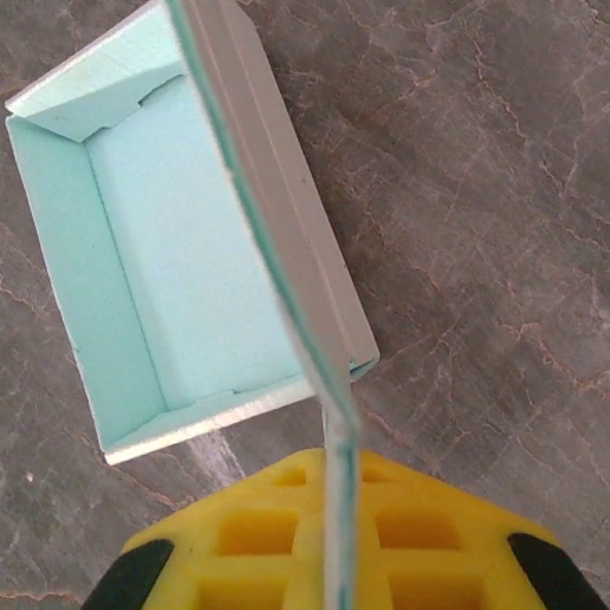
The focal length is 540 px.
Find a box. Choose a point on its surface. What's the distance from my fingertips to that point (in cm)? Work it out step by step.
Where the fingertips would meet: pixel (336, 476), depth ~ 9.3 cm
Box: pixel (207, 294), depth ~ 23.3 cm
Ahead = object depth - fingertip depth = 23.3 - 9.3 = 14.0 cm
Right of the fingertips ~ -5.5 cm
Down from the fingertips ~ -2.6 cm
Total distance = sqrt(ahead**2 + right**2 + down**2) = sqrt(14.0**2 + (-5.5)**2 + (-2.6)**2) = 15.3 cm
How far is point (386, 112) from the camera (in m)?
0.229
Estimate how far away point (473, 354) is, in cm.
21.5
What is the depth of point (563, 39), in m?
0.216
